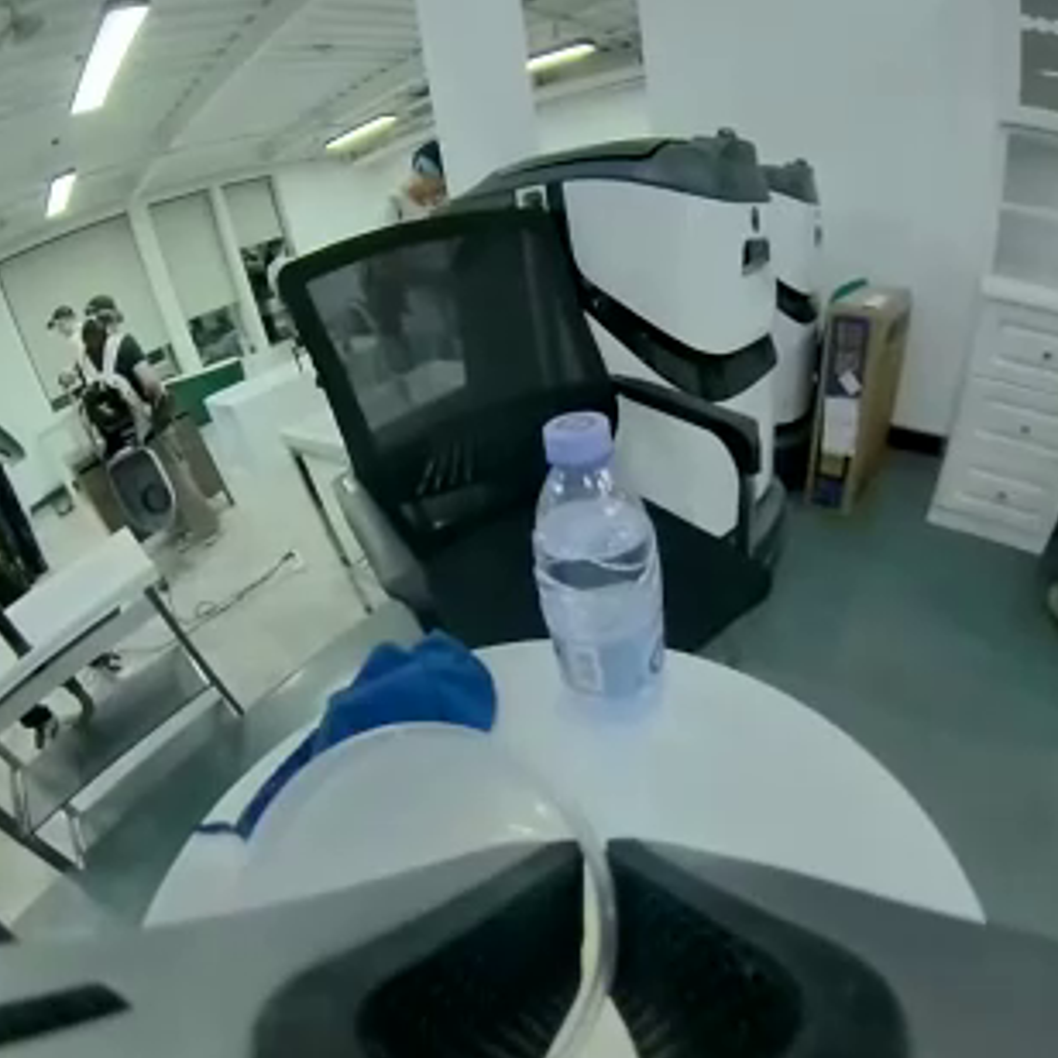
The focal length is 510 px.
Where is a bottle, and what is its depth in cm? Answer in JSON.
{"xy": [599, 589], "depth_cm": 26.1}
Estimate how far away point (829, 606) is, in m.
1.290
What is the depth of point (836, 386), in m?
1.369
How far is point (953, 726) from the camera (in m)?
0.973
